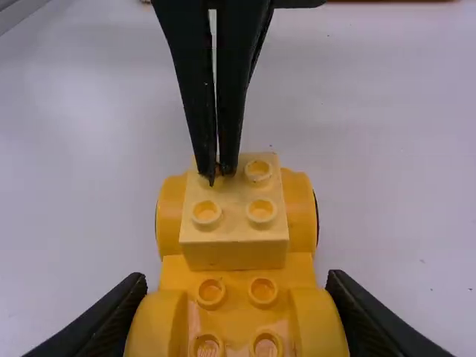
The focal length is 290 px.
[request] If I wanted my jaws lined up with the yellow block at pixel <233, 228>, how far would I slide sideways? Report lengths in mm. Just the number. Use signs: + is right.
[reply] -2
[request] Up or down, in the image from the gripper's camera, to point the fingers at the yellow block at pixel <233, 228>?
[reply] up
